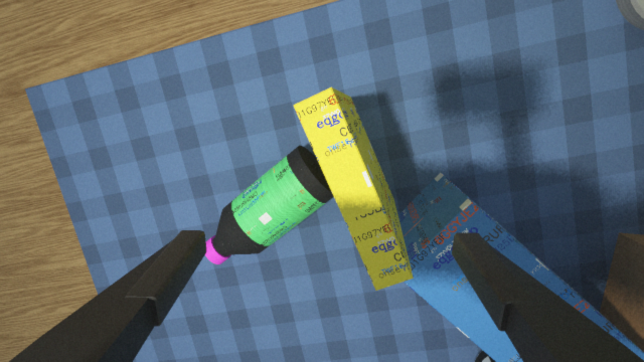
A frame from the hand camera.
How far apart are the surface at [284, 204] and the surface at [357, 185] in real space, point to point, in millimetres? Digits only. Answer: 156
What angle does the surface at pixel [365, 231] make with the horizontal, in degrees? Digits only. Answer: 0
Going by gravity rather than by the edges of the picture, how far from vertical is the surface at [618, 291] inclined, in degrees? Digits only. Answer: 0
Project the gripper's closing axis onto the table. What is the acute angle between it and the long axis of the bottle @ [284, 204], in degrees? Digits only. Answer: 39
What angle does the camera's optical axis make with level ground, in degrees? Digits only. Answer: 76
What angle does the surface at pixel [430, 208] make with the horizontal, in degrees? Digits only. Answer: 90
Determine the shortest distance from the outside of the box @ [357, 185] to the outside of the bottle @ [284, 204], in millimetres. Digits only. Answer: 26
